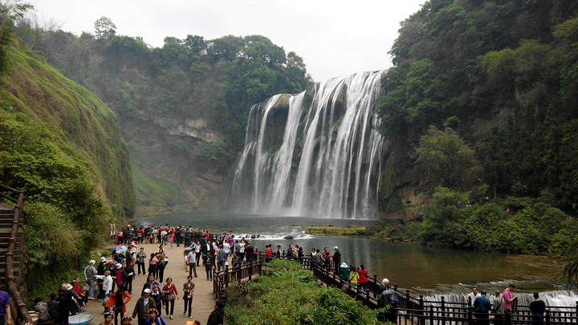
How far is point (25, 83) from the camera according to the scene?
25.5 m

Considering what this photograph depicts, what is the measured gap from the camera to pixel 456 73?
40562 millimetres

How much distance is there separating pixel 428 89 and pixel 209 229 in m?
27.8

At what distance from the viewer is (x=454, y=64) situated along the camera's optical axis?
4150 centimetres

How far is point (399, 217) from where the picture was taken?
1673 inches

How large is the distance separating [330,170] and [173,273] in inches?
1606

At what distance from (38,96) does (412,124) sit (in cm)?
3553

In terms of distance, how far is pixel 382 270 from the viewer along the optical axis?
21.1m

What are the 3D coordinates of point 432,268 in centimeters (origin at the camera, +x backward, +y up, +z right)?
(-2170, -599, 810)

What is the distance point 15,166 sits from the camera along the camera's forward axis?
15797mm

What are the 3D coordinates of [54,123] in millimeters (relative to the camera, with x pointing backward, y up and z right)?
(-26344, 2701, -16066)

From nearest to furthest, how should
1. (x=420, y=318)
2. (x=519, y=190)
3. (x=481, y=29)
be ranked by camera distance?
(x=420, y=318)
(x=519, y=190)
(x=481, y=29)

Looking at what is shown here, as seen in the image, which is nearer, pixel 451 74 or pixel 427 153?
pixel 427 153

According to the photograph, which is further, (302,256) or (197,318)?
(302,256)

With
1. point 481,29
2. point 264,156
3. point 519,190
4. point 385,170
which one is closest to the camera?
point 519,190

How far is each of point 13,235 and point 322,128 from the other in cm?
5231

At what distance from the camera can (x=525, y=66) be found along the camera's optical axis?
32125 mm

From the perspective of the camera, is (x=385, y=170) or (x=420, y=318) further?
(x=385, y=170)

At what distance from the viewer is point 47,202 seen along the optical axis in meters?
16.1

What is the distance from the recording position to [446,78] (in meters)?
41.4

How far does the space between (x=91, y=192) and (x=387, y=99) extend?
35.3 metres

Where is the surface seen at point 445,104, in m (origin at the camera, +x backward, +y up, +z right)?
(-40.19, 6.05, 16.35)

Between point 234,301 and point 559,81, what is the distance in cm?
3045
